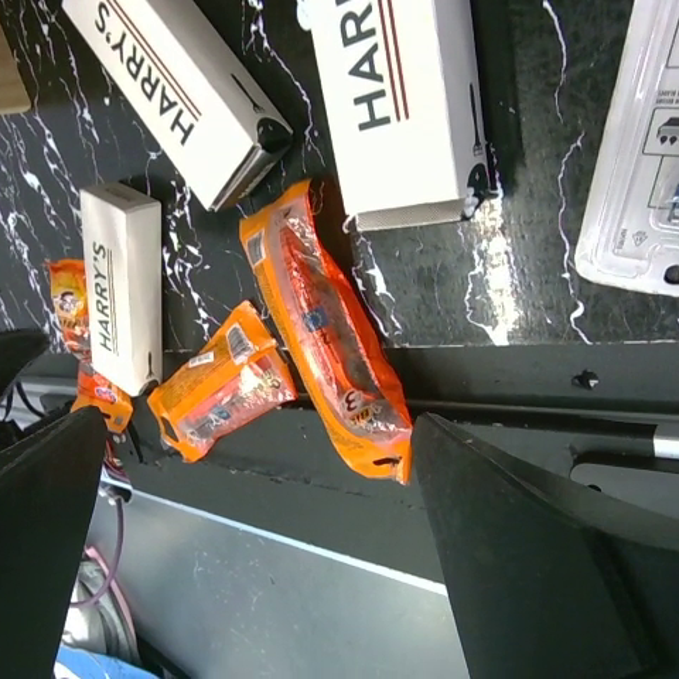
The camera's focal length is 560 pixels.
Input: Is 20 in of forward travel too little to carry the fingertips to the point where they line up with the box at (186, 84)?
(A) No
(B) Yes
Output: A
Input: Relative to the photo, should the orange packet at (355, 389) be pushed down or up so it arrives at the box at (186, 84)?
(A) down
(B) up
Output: B
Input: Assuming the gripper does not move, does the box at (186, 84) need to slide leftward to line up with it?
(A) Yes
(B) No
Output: B
